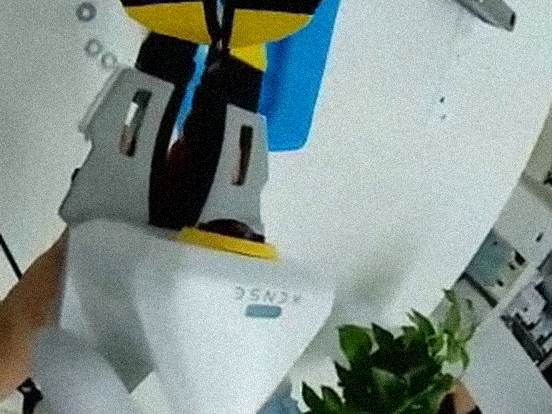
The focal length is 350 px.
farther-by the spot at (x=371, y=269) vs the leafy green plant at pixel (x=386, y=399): 17.6 cm.
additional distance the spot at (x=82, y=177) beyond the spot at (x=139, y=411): 4.6 cm.
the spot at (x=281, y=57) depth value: 31.4 cm.
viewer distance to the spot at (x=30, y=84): 22.1 cm.
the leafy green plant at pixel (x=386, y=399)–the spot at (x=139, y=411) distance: 54.0 cm.
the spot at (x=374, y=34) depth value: 35.5 cm.
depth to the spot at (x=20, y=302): 12.2 cm.
